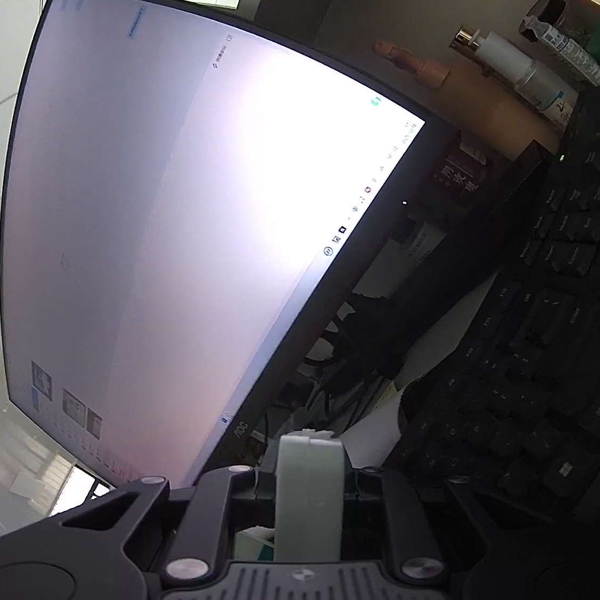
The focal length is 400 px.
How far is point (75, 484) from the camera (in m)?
3.814
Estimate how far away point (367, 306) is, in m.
0.412
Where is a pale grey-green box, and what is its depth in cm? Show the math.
Position in the image: (307, 503)
Edge pixels: (275, 496), (343, 498)
Apparent size = √((343 − 275)² + (498 − 496)²) = 68 px
Actual size ≈ 1.5 cm
Depth = focal length × actual size / apparent size = 400 × 1.5 / 68 = 8.8 cm
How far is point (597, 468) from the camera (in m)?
0.100
